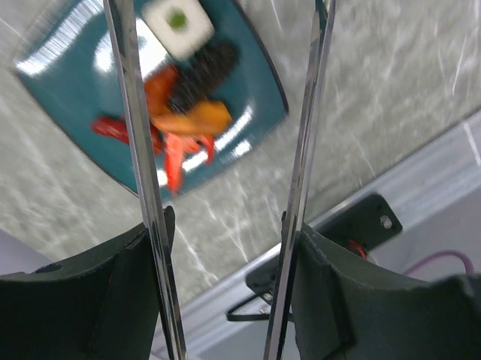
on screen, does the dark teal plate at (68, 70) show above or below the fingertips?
above

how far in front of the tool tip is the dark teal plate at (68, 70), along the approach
5.7 in

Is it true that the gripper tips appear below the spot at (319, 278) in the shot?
no

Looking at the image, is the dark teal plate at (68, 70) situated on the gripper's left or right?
left

